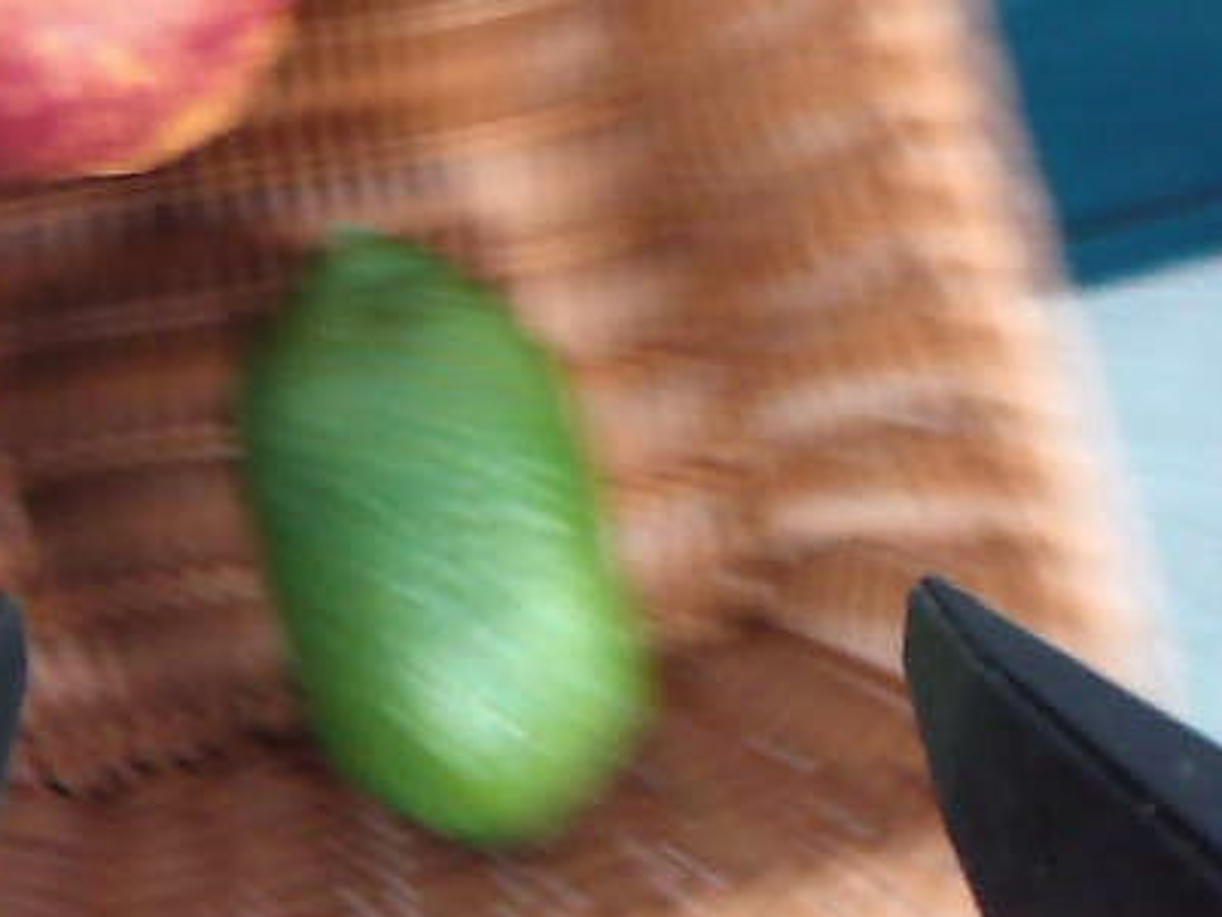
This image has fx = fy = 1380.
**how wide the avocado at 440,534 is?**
About 48 mm

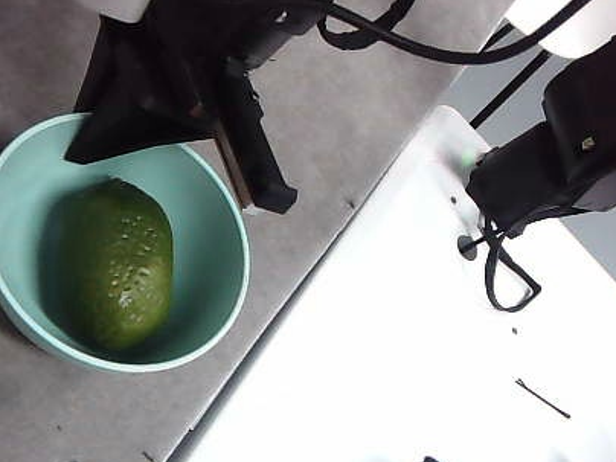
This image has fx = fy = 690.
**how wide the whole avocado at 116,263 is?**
About 46 mm

